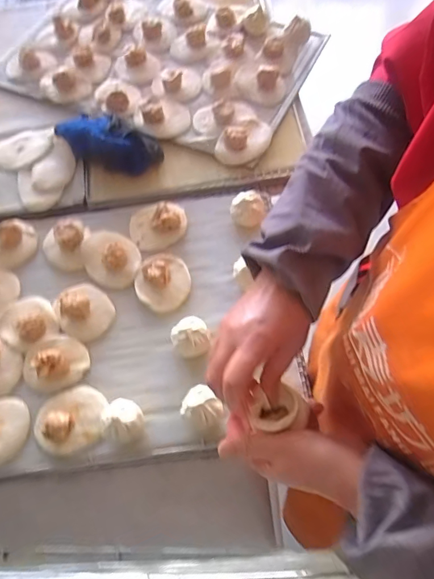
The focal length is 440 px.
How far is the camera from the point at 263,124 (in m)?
0.79

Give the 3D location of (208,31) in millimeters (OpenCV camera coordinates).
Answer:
(-18, -534, 906)

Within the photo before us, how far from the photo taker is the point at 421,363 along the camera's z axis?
272 mm

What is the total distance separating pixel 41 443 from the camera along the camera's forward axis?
581 millimetres

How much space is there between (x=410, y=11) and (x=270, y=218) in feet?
8.45

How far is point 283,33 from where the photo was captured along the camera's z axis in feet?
2.85

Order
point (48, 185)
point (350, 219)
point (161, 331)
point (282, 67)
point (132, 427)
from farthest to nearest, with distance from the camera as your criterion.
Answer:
1. point (282, 67)
2. point (48, 185)
3. point (161, 331)
4. point (132, 427)
5. point (350, 219)

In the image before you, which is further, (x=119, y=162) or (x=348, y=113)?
(x=119, y=162)

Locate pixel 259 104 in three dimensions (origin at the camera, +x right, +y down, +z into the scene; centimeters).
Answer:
(8.0, -34.9, 82.3)

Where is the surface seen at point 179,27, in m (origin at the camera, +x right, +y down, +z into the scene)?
(-0.078, -0.553, 0.925)

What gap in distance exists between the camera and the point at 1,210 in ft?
2.51

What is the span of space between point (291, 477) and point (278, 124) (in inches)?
25.14

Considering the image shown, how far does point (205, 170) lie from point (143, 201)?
0.395 ft

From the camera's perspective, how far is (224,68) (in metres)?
0.83

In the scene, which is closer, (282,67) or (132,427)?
(132,427)

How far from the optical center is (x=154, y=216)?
0.71 metres

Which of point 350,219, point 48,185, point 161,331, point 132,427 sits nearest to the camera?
point 350,219

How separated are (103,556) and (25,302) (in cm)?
37.3

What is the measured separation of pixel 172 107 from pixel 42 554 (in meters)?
0.74

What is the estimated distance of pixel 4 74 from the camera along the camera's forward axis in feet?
2.94

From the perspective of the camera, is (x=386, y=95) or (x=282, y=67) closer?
(x=386, y=95)

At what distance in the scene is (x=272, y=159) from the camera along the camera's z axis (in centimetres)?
76.7

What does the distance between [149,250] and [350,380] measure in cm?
44.6
